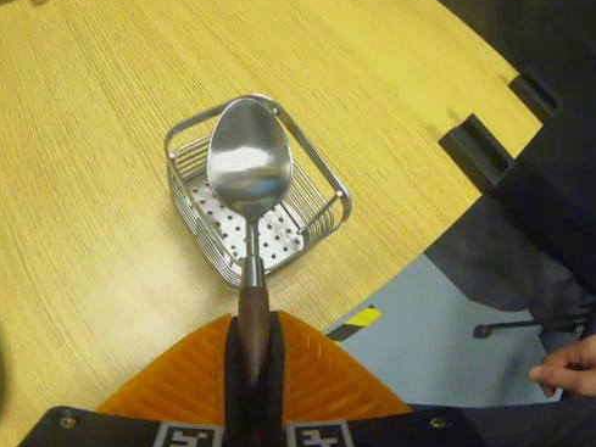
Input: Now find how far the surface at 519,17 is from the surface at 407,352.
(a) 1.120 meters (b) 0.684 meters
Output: (a)
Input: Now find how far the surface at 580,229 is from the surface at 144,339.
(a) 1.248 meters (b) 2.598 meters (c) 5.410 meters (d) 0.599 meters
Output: (a)
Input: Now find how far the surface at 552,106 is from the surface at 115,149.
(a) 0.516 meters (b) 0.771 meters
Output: (a)
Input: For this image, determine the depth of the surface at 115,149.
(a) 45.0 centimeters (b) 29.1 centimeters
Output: (b)
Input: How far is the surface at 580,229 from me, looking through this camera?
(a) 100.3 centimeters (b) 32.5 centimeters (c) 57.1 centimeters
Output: (a)
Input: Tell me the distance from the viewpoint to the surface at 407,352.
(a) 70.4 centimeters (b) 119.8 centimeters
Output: (b)
